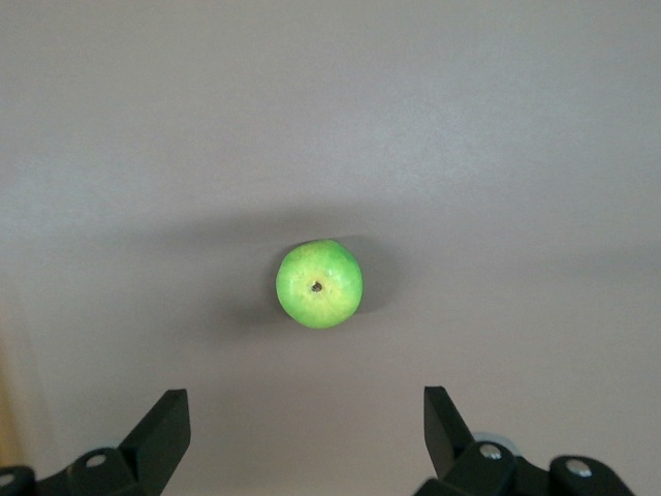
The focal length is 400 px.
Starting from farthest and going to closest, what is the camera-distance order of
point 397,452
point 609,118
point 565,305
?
point 397,452 → point 565,305 → point 609,118

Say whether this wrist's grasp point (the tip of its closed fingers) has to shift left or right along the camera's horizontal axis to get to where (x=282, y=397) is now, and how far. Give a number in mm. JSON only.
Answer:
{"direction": "left", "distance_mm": 43}

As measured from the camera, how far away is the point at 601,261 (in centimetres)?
38.7

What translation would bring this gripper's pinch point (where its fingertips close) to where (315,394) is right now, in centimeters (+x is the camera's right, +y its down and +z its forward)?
(-0.8, 9.4, 26.0)

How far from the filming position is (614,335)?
1.309ft

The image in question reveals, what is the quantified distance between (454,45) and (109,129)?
1.104 ft

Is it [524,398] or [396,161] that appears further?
[524,398]

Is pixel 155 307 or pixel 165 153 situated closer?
pixel 165 153

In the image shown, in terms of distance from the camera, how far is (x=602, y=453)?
42.1 centimetres

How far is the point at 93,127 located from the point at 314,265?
0.26 metres

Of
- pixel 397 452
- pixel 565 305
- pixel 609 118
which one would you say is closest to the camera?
pixel 609 118

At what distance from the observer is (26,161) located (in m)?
0.40

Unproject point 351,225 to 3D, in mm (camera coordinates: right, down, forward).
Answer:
(18, -23, 393)

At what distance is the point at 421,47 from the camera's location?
0.36 m

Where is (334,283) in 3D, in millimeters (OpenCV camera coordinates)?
(1, 28, 335)

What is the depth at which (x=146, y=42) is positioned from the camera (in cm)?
37.2

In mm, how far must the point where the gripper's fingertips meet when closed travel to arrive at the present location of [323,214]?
247

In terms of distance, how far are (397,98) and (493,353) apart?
27.1cm

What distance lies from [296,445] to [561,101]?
436 millimetres

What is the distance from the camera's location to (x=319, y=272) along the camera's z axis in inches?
13.17

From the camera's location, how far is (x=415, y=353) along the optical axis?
0.41 m

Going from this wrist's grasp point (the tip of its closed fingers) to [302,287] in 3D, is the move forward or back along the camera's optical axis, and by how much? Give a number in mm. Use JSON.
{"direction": "forward", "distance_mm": 173}

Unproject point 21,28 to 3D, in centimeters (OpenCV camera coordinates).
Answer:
(-29.4, -20.9, 37.5)

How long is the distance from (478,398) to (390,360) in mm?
102

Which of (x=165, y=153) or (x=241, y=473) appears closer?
(x=165, y=153)

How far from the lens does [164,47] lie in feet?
1.22

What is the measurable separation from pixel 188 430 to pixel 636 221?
0.43 m
